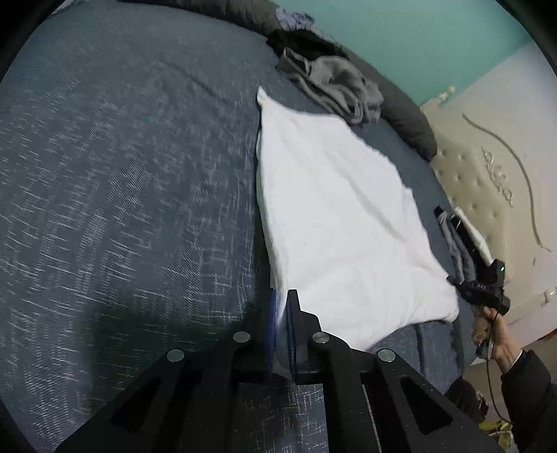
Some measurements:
Input: Depth of the surface at (x=208, y=209) from the viewer? [m] Round it.
Output: 0.15 m
Input: What's the front-to-back distance from the surface at (x=415, y=354) to the surface at (x=389, y=199), relative to the camera? [m] Round it.
Output: 0.12 m
Input: Estimate the real-world distance between the surface at (x=415, y=354) and the surface at (x=180, y=217). [m] Round it.
Output: 0.34 m
Input: Distance of the surface at (x=256, y=236) from the lens? [m] Round it.
Output: 0.17 m
